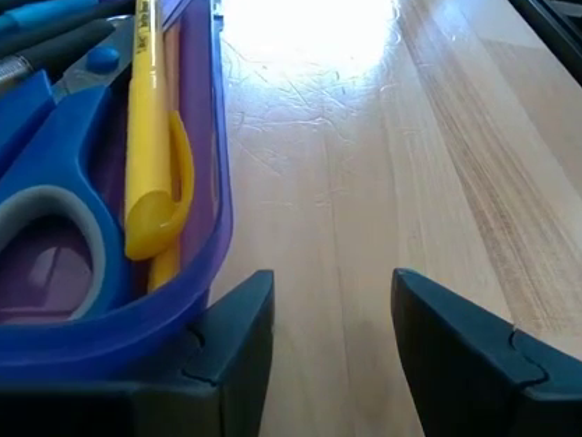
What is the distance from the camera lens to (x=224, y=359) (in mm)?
63

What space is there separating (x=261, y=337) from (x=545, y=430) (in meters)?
0.048

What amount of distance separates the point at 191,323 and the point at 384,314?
0.289ft

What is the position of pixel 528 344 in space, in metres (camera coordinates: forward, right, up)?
(0.068, 0.035, -0.019)

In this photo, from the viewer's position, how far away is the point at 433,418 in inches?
3.26

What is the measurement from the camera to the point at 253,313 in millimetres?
79

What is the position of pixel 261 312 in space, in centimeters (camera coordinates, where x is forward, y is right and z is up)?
(8.4, -0.5, -1.7)

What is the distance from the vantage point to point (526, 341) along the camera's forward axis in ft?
0.228

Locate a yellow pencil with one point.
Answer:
(150,137)

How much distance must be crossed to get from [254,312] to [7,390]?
0.048m

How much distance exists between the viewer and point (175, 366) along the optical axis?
61mm

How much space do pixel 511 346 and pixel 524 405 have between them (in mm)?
13

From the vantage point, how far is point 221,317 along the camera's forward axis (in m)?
0.077

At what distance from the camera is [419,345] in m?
0.088

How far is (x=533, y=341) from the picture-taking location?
7.0 centimetres
